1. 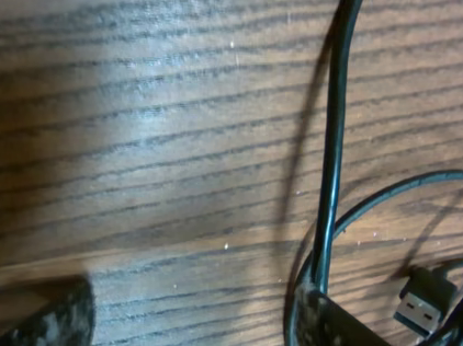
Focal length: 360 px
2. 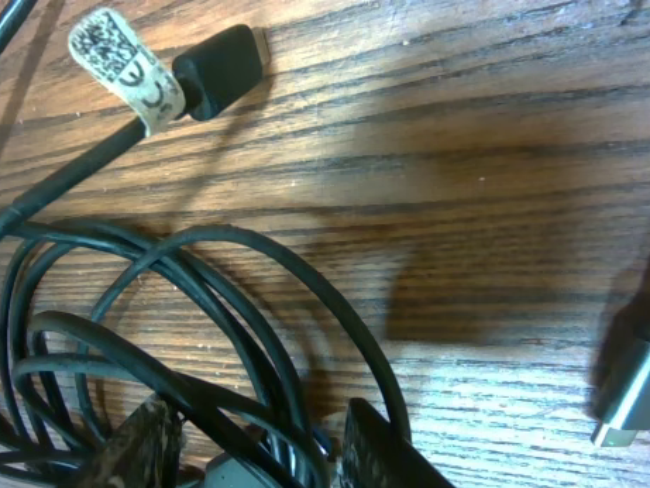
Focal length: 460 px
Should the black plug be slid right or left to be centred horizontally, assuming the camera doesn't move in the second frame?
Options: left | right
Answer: right
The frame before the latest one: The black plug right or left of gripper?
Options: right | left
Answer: right
